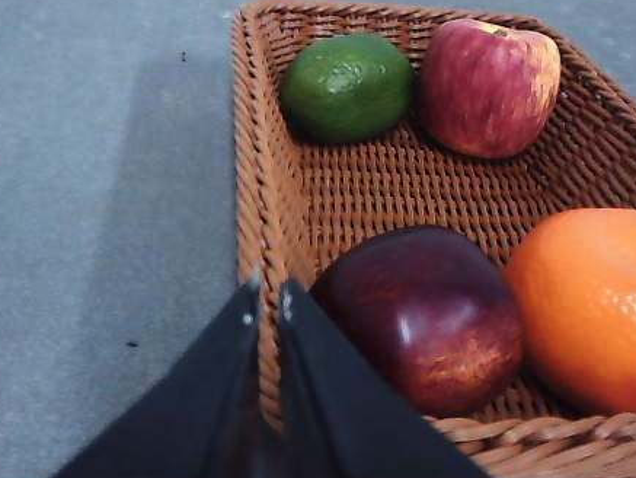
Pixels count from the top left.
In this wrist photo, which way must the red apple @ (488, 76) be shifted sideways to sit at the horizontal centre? left
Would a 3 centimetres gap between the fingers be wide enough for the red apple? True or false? false
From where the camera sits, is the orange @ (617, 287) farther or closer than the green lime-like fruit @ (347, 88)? closer
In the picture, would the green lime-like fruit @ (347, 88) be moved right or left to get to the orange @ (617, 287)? right
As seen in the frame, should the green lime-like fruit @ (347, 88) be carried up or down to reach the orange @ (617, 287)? down
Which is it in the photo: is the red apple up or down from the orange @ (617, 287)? up
